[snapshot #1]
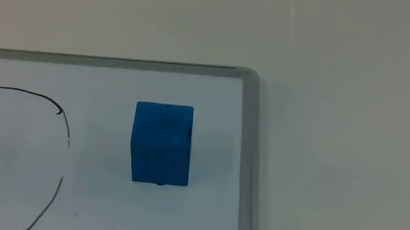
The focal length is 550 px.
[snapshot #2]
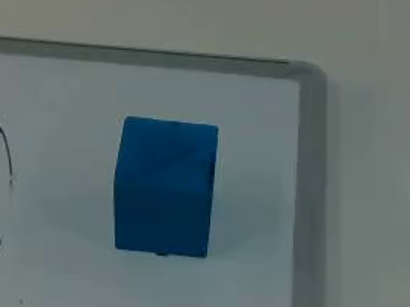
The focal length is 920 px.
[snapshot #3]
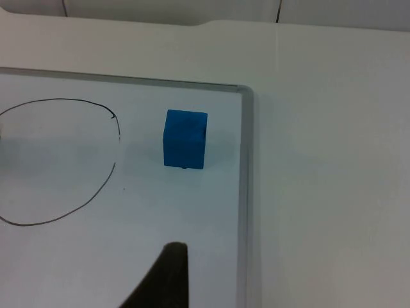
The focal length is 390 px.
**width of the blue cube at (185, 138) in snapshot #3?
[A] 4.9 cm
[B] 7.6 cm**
A

